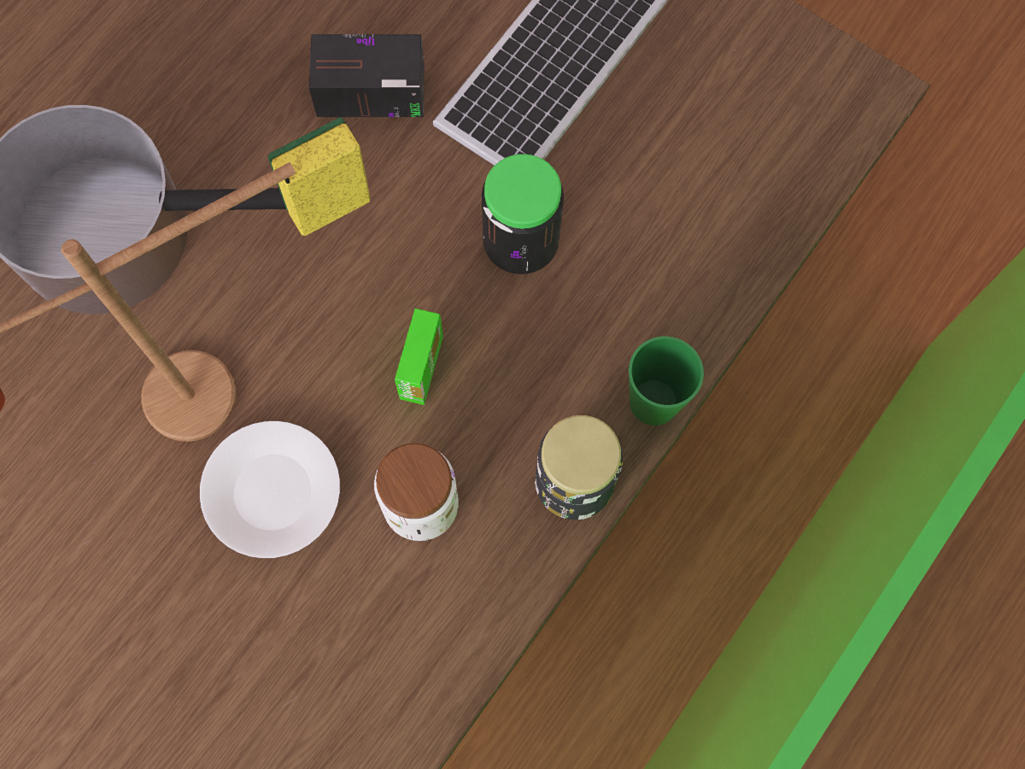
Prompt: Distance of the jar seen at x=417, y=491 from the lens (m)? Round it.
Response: 1.3 m.

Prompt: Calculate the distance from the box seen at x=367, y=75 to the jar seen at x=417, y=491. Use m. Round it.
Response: 0.5 m.

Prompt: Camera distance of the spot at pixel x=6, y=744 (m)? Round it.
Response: 1.3 m.

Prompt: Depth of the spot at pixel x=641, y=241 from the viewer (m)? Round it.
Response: 1.5 m.

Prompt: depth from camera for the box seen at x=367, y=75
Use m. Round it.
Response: 1.5 m.

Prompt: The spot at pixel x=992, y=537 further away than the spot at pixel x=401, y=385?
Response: Yes.

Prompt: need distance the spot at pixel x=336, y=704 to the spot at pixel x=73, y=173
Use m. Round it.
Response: 0.7 m.

